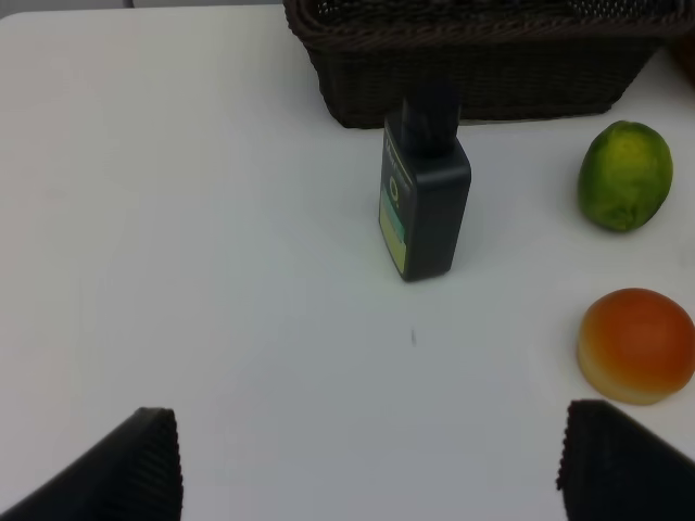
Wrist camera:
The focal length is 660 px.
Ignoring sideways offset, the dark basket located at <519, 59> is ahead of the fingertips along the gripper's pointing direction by 38.4 centimetres.
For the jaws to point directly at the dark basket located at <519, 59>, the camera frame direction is up.
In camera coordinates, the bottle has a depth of 35.2 centimetres.
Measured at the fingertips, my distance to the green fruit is 35.9 centimetres.
